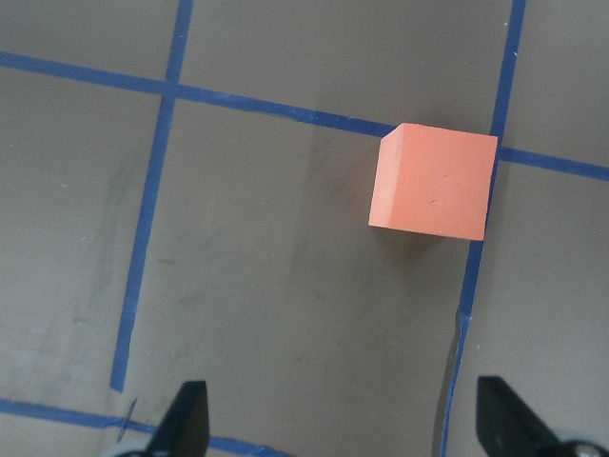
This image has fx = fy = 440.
1. i need the depth for point x=504, y=323
I need it in inches.
Around 12.6 in.
2. Point x=373, y=293 and point x=244, y=398: distance? I need it in inches.
4.7 in or so.
3. dist point x=49, y=276 to point x=504, y=323? I need it in inches.
The distance is about 12.8 in.
4. i need the depth for point x=121, y=211
I need it in inches.
I'd say 12.1 in.
5. is point x=90, y=379 further away than 5 in from cam
yes
6. Distance of point x=49, y=276 from the lens? I need it in inches.
Close to 12.0 in.
7. Can you tell how far point x=244, y=398 is from the camera? I need it in inches.
Point x=244, y=398 sits about 12.4 in away.
8. How far does point x=90, y=379 sit from point x=121, y=211? I need it in inches.
roughly 4.7 in
